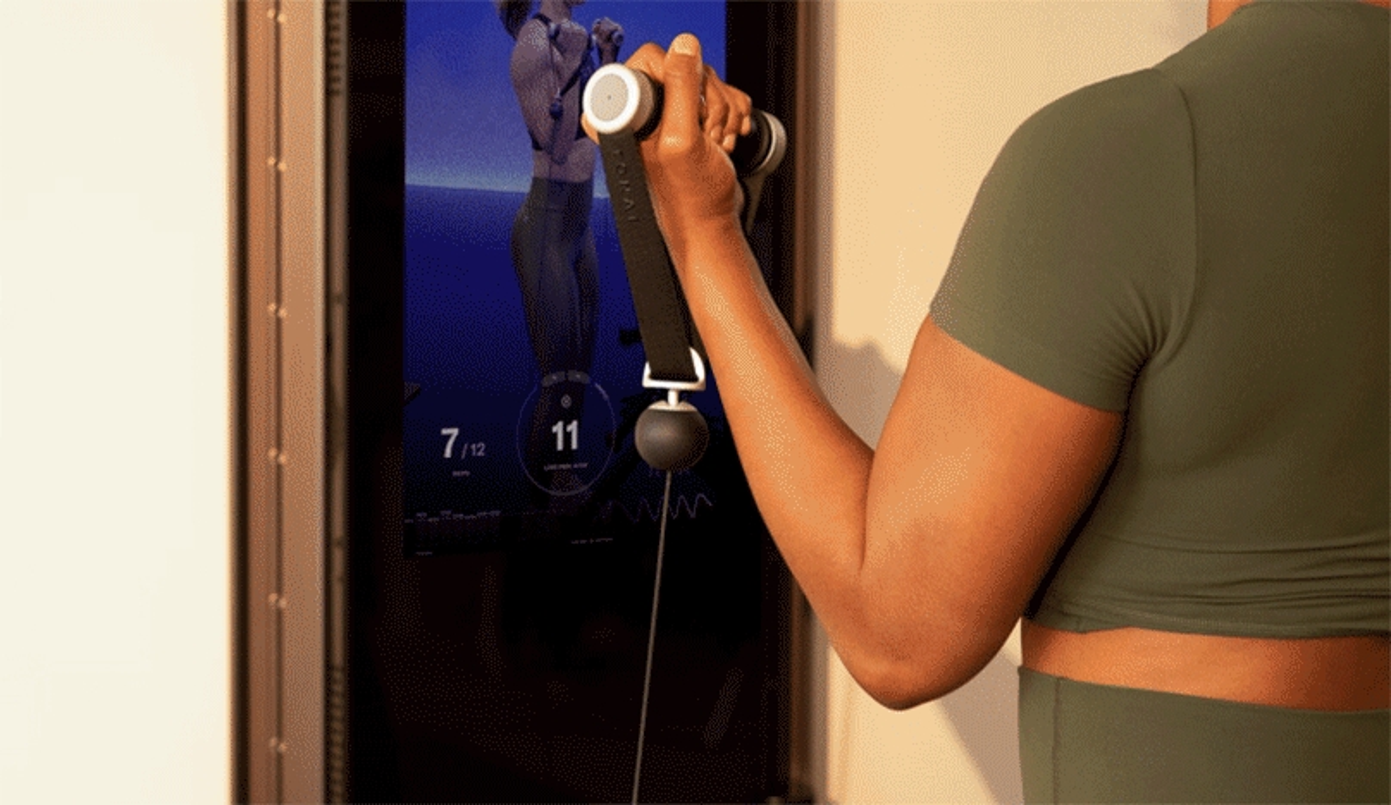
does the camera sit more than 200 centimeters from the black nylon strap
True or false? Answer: False
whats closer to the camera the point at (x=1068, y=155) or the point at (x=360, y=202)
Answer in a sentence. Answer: For the point at (x=1068, y=155) versus the point at (x=360, y=202), closer to the camera is the point at (x=1068, y=155).
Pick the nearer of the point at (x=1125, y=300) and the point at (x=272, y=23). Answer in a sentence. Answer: Looking at the point at (x=1125, y=300) and the point at (x=272, y=23), what sits nearer the lens is the point at (x=1125, y=300).
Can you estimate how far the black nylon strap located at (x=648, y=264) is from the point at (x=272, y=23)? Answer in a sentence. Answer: The vector from the point at (x=272, y=23) to the black nylon strap located at (x=648, y=264) has a length of 37.1 centimeters.
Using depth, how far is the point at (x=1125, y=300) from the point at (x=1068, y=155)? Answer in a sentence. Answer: The vector from the point at (x=1125, y=300) to the point at (x=1068, y=155) has a length of 6.8 centimeters.
